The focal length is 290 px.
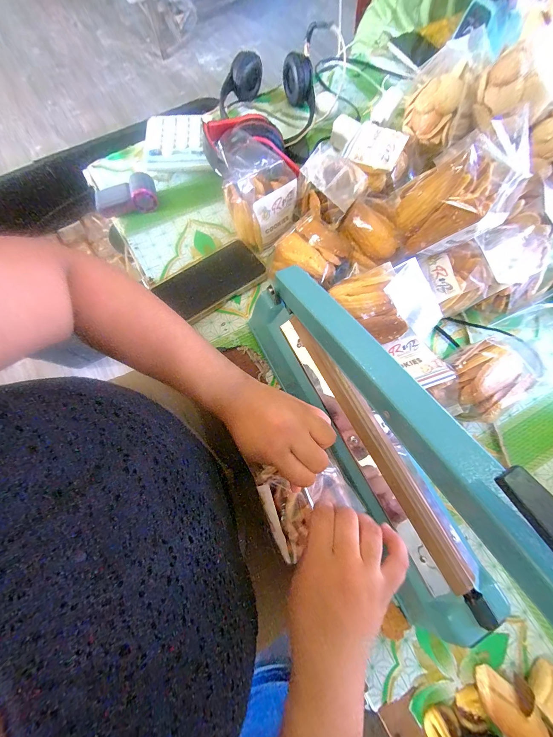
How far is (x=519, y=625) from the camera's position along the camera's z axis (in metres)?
0.33

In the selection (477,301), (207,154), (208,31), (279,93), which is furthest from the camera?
(208,31)

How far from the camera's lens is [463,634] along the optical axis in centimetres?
25.3

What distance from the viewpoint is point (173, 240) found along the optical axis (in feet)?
1.53

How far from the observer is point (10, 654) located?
0.17 metres

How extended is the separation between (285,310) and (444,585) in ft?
1.01

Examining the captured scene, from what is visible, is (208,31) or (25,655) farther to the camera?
(208,31)

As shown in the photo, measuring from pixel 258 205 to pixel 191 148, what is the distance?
0.23 metres

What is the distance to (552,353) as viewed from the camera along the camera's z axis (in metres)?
0.42

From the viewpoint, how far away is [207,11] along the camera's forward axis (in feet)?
4.89

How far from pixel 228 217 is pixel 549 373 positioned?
1.742 ft

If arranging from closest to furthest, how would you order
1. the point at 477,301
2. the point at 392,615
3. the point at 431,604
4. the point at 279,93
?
the point at 431,604, the point at 392,615, the point at 477,301, the point at 279,93

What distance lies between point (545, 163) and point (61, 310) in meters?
0.59

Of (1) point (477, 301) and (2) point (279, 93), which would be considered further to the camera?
(2) point (279, 93)

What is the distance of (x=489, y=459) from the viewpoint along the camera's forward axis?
18.6 centimetres

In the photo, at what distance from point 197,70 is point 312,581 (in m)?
2.19

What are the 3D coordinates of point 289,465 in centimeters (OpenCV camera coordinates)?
(1.0, 8.0, 24.0)

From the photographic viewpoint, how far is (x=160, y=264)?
1.483ft

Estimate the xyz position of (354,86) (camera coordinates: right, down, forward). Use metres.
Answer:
(0.152, -0.550, 0.570)

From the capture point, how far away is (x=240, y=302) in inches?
17.30

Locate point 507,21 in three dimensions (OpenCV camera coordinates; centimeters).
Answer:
(41.8, -62.8, 53.0)

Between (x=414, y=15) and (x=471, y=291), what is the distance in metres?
0.81

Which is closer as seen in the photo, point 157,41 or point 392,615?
point 392,615
